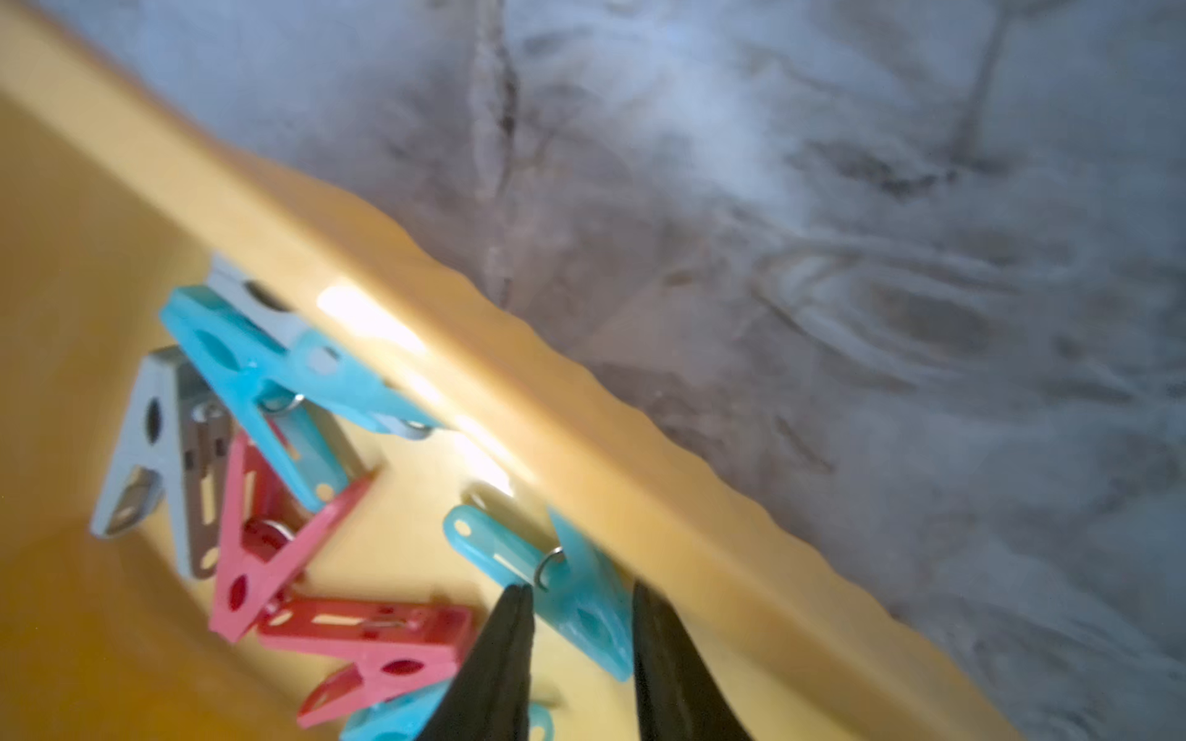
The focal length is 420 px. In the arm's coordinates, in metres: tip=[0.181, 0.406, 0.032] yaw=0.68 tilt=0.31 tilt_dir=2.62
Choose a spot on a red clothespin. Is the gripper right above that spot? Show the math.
Red clothespin: pixel (401, 644)
Spot straight below the gripper: (587, 605)
Offset right in the image ≈ -0.045 m
Offset up in the image ≈ -0.013 m
Image right, in the arm's axes = (cos(yaw), sin(yaw)) = (cos(0.68), sin(0.68)) = (0.778, 0.629)
Image up, in the arm's axes = (-sin(yaw), cos(yaw)) = (-0.629, 0.778)
Move = offset right * image right + offset up * image up = -0.045 * (0.778, 0.629) + (-0.013) * (-0.629, 0.778) = (-0.027, -0.038) m
New position = tip + move = (0.181, 0.406) + (-0.027, -0.038) = (0.154, 0.368) m
Distance to move = sqrt((-0.027)^2 + (-0.038)^2) = 0.047 m
Lined up (within 0.02 m)? 0.047 >= 0.02, so no
